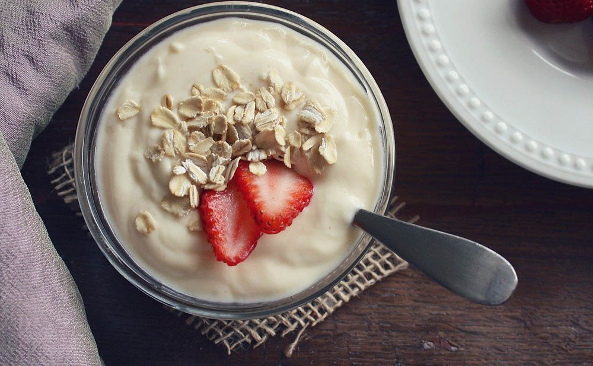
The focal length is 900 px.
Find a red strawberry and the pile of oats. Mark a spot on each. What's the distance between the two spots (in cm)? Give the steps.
Red strawberry: pixel (229, 225), depth ~ 35.7 cm
Pile of oats: pixel (232, 136), depth ~ 36.3 cm
Difference across the image ~ 3.5 cm
Depth difference = 36.3 - 35.7 = 0.6 cm
Total distance = sqrt(difference across the image**2 + depth difference**2) = sqrt(3.5**2 + 0.6**2) = 3.6 cm
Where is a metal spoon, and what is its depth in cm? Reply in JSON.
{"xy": [445, 258], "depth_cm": 33.1}
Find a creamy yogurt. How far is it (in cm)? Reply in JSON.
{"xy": [150, 179], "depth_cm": 36.3}
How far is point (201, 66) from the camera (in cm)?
36.6
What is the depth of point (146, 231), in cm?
36.3
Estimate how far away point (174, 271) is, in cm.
37.1
